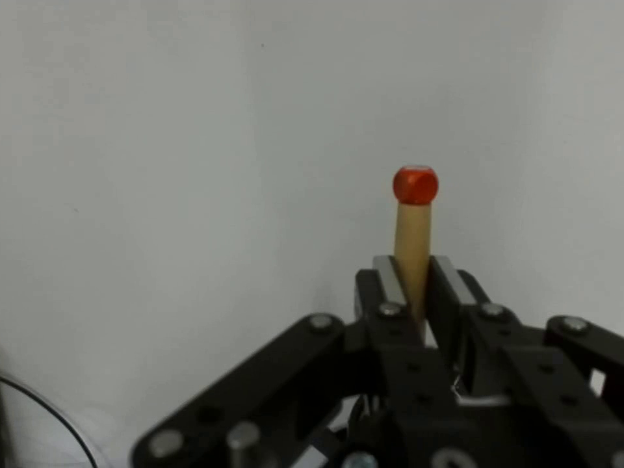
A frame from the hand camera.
Taking depth into account, the point at 118,359 and the point at 603,184 are thirty-six centimetres apart.
The distance from the camera to the point at 118,359 is thirty-nine centimetres.
From the lens, the point at 251,402 is about nine centimetres away.
Comparing how far the point at 308,271 and the point at 92,68 are from the camera, the farther is the point at 308,271.
The z-distance from the camera to the point at 483,266 is twenty-seven centimetres.
The straight-line distance between the point at 251,402 and the point at 93,80 is twenty-two centimetres.
The segment joining the point at 92,68 and the point at 308,271 has a length of sixteen centimetres.
The distance from the camera to the point at 93,80 comes out to twenty-five centimetres.
